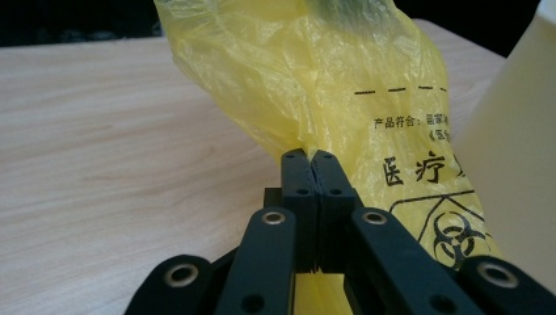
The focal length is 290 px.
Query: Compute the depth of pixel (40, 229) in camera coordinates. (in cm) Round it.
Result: About 18 cm.
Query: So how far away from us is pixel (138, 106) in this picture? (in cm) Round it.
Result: Maybe 27 cm.
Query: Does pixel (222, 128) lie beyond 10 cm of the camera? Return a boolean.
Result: true
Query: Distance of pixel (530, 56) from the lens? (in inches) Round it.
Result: 6 in or so.
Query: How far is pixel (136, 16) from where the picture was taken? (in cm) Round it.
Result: It's 166 cm away.
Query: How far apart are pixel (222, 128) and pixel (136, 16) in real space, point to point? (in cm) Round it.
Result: Best guess: 178 cm.
